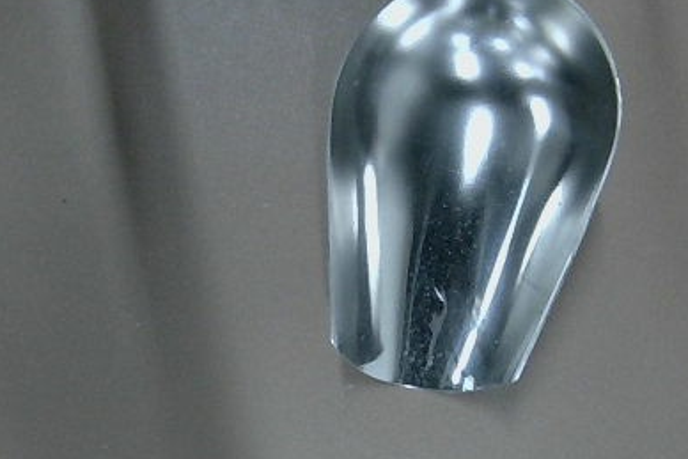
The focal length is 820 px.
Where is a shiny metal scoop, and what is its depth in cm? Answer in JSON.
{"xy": [474, 114], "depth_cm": 28.3}
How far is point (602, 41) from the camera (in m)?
0.271
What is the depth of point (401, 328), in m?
0.298
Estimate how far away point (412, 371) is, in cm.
30.2
